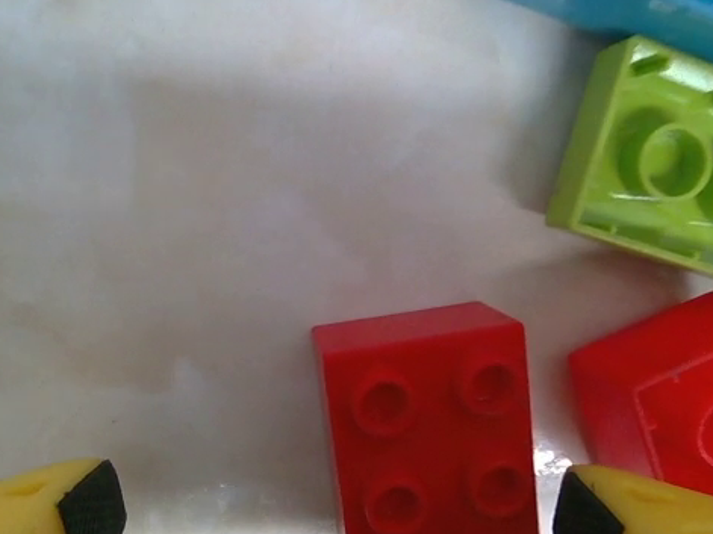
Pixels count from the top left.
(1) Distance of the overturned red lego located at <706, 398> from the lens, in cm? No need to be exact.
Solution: Approximately 10 cm
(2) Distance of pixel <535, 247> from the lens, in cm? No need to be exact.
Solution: Approximately 11 cm
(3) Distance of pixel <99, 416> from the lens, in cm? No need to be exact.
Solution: Approximately 10 cm
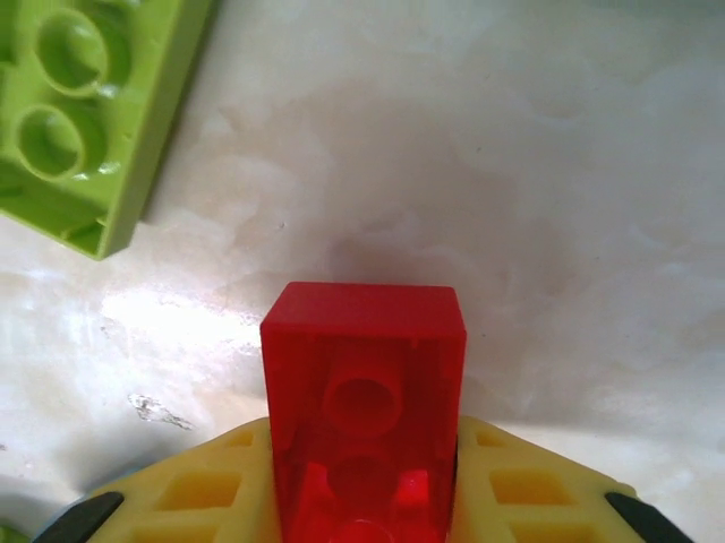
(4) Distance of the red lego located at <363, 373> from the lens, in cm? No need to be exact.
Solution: Approximately 7 cm
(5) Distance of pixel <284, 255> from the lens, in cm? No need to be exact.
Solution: Approximately 9 cm
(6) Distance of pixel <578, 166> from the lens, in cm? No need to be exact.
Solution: Approximately 8 cm
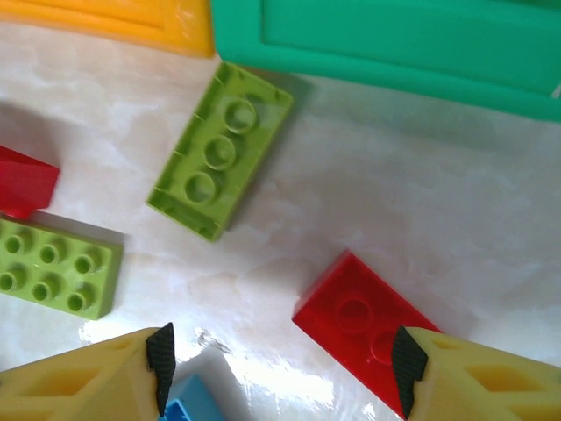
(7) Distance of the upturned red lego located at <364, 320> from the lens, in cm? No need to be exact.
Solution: Approximately 12 cm
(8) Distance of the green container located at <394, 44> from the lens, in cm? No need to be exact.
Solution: Approximately 10 cm
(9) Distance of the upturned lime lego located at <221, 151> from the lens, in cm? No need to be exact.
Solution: Approximately 14 cm
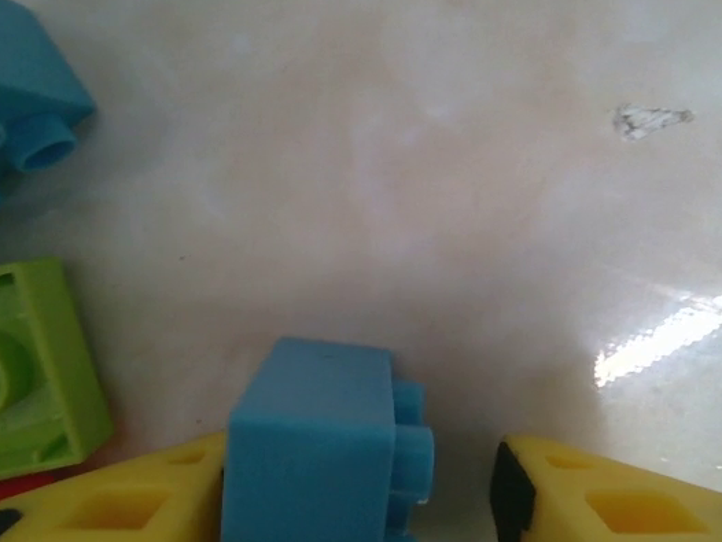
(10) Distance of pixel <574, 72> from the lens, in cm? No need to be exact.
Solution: Approximately 8 cm
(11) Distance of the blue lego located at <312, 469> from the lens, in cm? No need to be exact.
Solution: Approximately 6 cm
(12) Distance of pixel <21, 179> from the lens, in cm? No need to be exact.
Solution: Approximately 9 cm
